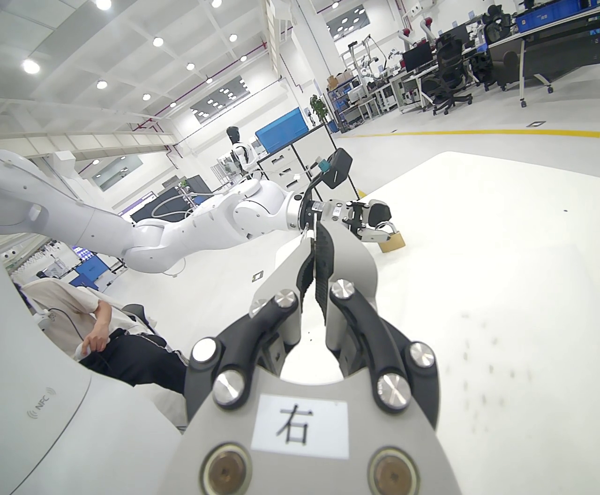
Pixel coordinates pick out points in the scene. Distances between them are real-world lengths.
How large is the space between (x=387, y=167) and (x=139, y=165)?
5710 millimetres

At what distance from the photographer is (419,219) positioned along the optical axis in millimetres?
458

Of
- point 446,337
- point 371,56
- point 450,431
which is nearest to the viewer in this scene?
point 450,431

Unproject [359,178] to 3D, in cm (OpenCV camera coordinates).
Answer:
(71.5, -83.9, 311.8)

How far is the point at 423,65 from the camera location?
12.148ft

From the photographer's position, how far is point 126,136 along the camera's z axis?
5002mm

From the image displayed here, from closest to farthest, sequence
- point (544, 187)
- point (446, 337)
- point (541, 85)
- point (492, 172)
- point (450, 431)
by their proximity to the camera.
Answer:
point (450, 431) → point (446, 337) → point (544, 187) → point (492, 172) → point (541, 85)

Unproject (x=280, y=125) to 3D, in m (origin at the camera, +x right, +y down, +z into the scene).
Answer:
(-0.224, -0.931, 1.825)

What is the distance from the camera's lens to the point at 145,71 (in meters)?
3.976

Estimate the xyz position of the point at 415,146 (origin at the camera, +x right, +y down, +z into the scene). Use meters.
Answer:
(1.441, -1.237, 3.006)

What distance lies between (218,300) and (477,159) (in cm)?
241.3

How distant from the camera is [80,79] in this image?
10.250 feet

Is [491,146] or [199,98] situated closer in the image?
[491,146]

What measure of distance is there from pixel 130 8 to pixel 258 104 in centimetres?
323.0

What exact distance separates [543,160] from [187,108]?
22.125ft

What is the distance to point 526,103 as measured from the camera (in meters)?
2.357

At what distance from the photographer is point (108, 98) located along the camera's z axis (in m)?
3.980

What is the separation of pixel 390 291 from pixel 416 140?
350.0cm

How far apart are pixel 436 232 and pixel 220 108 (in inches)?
261.83

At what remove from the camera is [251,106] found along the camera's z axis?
5.601 meters

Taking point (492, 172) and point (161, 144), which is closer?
point (492, 172)

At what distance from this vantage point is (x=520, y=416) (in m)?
0.170
